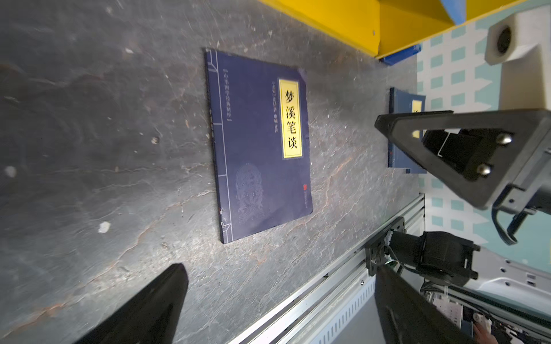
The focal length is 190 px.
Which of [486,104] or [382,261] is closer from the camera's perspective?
[382,261]

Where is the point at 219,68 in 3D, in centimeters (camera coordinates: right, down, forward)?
(-5.9, -9.4, 19.5)

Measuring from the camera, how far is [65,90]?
0.133 metres

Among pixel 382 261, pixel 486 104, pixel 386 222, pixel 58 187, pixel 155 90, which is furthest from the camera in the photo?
pixel 486 104

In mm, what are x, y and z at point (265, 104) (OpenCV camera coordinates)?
(-15, -71, 232)

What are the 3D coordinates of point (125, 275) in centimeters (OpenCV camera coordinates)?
(-12.4, 8.3, 15.6)

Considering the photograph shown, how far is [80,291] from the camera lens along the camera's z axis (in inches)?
5.51

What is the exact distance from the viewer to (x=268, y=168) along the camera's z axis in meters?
0.235

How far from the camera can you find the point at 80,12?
13.7 cm

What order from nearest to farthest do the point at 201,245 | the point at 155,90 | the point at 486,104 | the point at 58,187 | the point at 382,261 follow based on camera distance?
1. the point at 58,187
2. the point at 155,90
3. the point at 201,245
4. the point at 382,261
5. the point at 486,104

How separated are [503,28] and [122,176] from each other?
0.343 metres

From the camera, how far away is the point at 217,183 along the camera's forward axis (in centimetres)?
20.0

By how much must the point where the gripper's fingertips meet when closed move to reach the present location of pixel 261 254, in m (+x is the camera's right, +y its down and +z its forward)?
(-0.022, 0.052, 0.145)

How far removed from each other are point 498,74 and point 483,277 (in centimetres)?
48.8

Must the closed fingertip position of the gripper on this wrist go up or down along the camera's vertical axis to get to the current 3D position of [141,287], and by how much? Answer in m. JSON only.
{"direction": "down", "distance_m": 0.045}

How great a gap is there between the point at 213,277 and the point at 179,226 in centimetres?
6.5

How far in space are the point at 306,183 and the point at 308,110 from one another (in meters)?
0.104

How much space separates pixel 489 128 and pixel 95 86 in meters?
0.289

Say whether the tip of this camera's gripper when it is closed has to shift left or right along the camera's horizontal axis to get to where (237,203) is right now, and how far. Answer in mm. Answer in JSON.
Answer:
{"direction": "left", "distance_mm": 44}

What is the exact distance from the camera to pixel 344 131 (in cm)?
35.1

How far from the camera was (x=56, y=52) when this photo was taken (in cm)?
13.0

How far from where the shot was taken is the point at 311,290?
302mm

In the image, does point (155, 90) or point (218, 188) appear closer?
point (155, 90)

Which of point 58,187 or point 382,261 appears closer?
point 58,187

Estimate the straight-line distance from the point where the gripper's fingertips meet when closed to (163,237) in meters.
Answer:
0.129

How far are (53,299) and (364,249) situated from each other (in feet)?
1.443

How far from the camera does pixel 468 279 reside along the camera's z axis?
0.337 meters
